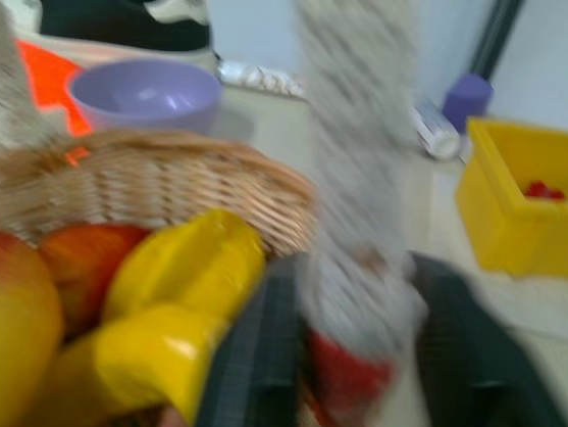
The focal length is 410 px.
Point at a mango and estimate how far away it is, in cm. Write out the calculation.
Location: (85, 255)
Edge pixels: (40, 243), (109, 284)
Span in pixels = √((109 - 40)² + (284 - 243)²) = 80 px
Actual span ≈ 3.9 cm
Depth = focal length · actual span / span in pixels = 410 · 3.9 / 80 = 20.0 cm
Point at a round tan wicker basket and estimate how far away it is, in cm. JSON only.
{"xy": [148, 179], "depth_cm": 23.1}
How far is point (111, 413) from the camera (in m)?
0.157
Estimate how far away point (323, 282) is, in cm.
6.1
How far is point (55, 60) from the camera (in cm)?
40.8
